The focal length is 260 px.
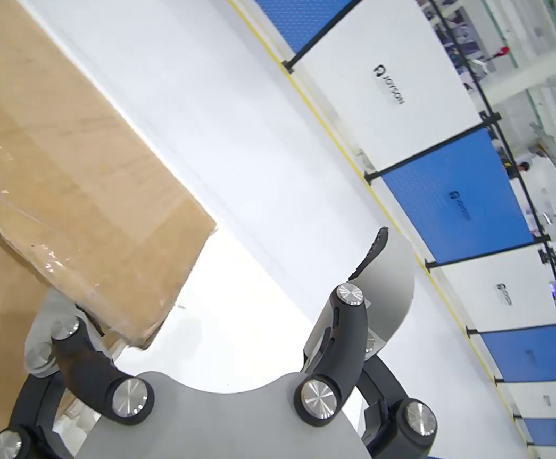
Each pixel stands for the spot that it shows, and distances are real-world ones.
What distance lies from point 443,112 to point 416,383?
231.6cm

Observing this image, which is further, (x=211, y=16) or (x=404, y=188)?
(x=404, y=188)

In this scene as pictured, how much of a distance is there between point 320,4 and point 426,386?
339.8 centimetres

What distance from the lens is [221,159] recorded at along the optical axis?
53.47 inches

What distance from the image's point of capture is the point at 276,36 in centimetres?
228.9

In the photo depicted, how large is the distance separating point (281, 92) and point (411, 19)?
1123 millimetres

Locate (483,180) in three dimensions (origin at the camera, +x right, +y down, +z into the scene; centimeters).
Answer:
(193.0, -45.5, 259.5)

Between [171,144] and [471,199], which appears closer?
[171,144]

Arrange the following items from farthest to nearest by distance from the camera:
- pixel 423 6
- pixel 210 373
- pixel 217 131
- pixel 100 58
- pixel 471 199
1. pixel 471 199
2. pixel 423 6
3. pixel 217 131
4. pixel 100 58
5. pixel 210 373

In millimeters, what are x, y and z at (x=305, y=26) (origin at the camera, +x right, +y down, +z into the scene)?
(233, -1757, 2180)

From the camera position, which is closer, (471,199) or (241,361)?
(241,361)

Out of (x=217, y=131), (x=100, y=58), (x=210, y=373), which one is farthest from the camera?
(x=217, y=131)

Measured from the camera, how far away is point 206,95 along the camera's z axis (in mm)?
1441

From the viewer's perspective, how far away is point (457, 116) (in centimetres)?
232.0

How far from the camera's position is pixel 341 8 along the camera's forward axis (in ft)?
6.68

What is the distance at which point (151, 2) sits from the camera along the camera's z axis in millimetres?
1353

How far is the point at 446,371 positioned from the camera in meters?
2.87

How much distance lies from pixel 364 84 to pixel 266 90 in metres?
0.97

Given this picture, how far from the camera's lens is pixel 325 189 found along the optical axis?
2182mm

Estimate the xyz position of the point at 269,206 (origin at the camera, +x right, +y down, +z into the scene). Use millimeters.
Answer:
(-74, -126, 1536)

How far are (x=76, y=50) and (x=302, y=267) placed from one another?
1553 mm

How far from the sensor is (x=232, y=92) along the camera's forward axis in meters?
1.65

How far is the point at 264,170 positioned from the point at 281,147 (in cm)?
35.7
